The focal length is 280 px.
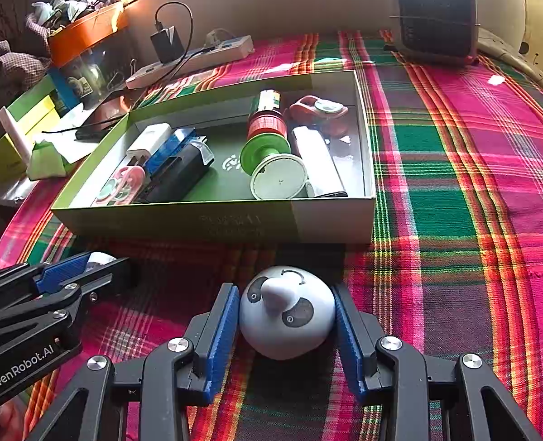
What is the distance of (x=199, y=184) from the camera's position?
7.98 inches

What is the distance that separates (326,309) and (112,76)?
719mm

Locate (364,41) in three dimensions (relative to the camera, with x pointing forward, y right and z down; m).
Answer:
(0.364, 0.148, -0.289)

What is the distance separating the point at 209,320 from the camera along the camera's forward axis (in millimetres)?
90

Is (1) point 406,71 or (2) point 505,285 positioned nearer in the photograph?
(2) point 505,285

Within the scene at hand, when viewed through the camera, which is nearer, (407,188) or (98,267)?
(98,267)

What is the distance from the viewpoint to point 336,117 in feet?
0.617

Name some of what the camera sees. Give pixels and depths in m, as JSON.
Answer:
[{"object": "white panda-faced round toy", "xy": [287, 316], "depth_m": 0.101}, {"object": "box", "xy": [328, 220], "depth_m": 0.129}]

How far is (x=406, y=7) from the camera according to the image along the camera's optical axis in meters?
0.235

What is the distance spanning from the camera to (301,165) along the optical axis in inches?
6.07

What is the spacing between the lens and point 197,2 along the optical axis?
46.1 cm

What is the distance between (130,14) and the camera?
1.623 feet

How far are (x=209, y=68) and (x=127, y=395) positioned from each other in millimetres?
466

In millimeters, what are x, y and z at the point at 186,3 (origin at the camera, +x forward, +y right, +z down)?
(465, -197, -487)

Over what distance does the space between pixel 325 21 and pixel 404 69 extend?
273mm

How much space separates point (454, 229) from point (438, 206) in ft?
0.061

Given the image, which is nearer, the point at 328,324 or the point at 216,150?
the point at 328,324

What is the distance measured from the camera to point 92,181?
0.736ft
